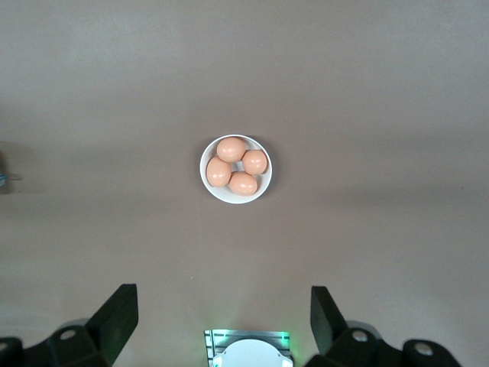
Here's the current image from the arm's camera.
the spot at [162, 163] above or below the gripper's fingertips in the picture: Above.
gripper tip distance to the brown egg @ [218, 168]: 34.1 cm.
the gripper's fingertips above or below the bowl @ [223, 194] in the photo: Below.
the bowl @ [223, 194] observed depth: 51.6 cm.
